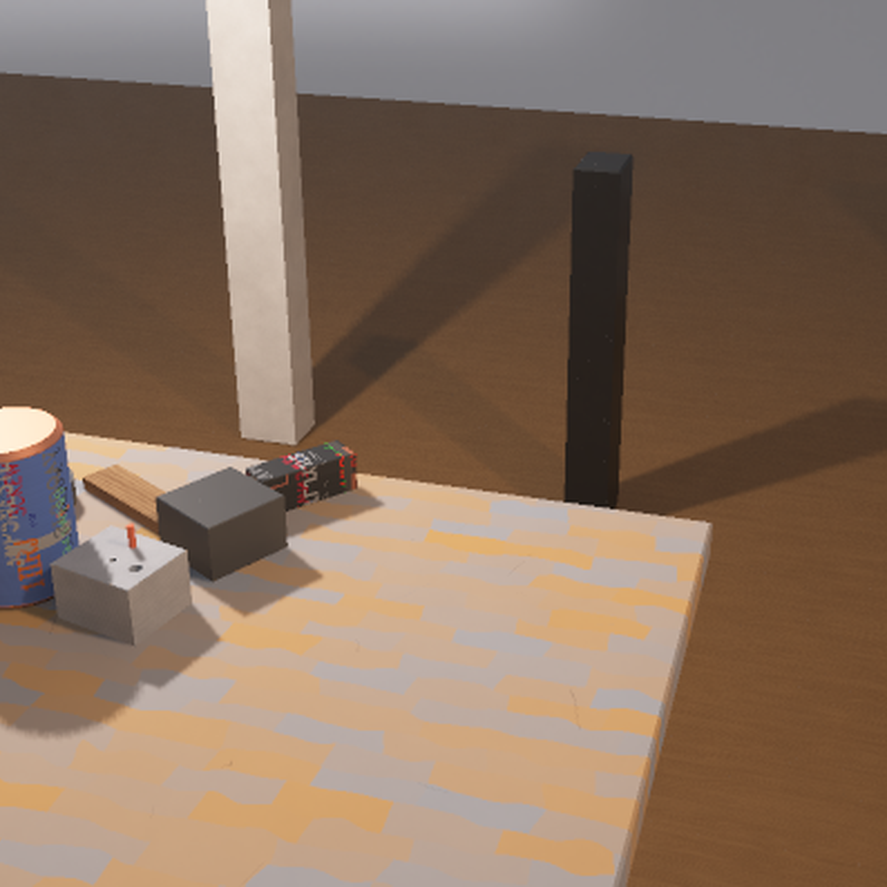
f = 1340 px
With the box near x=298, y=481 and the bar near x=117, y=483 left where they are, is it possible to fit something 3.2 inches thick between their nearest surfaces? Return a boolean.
False

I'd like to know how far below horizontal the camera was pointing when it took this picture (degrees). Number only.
27

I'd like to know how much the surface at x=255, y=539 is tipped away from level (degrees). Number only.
90

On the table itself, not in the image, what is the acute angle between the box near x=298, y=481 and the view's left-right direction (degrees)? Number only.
34

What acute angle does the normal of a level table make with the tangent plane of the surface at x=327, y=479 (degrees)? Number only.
0

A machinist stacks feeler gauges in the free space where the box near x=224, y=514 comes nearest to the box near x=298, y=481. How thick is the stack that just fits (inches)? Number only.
0.5

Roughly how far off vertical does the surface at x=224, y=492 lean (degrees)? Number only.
90

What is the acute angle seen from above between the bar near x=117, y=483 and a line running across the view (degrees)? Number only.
45

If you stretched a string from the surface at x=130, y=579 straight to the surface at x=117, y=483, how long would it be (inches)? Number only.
7.3

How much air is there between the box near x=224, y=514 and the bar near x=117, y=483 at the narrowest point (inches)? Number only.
0.5

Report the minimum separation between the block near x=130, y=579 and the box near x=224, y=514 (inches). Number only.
1.0

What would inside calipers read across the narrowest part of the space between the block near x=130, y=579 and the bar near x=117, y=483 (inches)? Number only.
2.1

